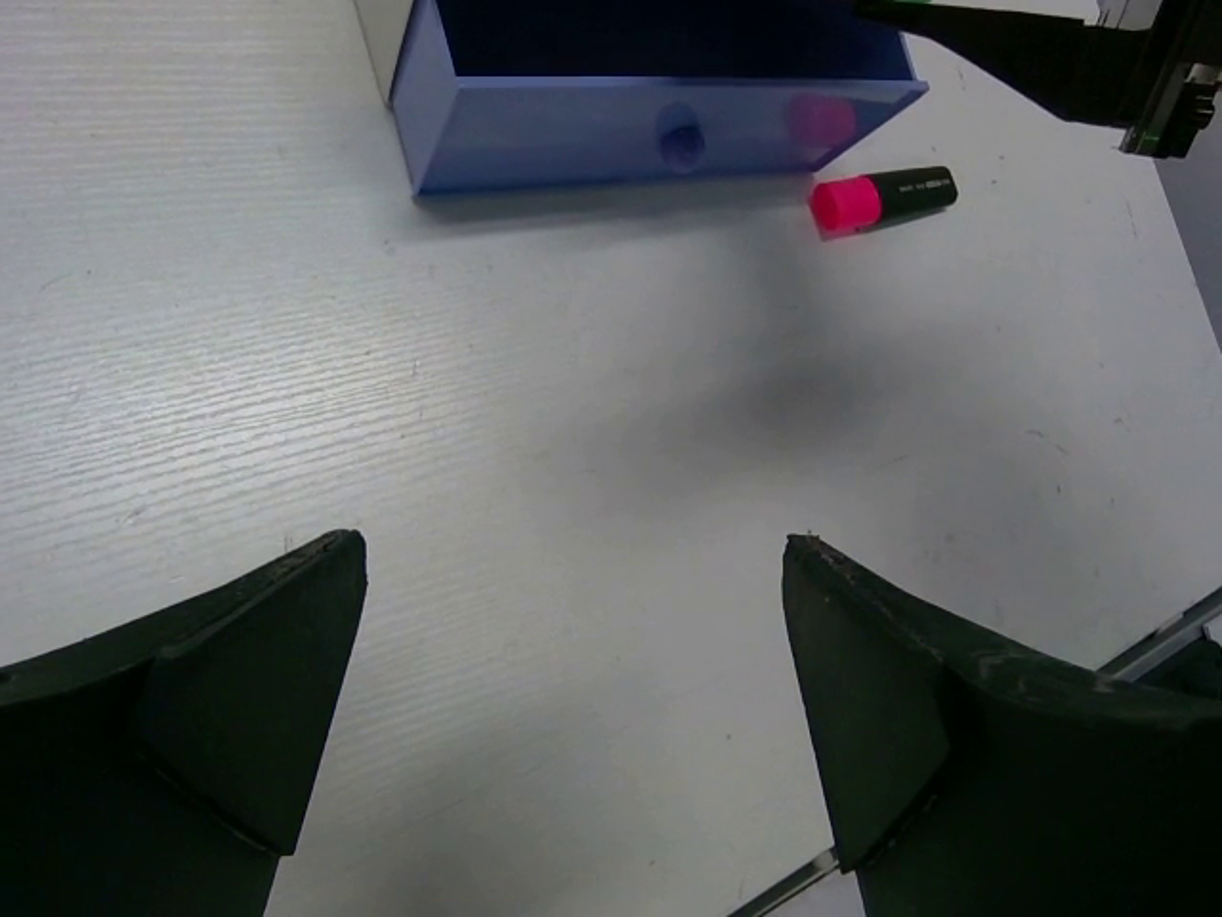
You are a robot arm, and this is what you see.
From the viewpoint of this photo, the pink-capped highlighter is 15.7 inches away.
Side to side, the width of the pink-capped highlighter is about 1.1 inches.
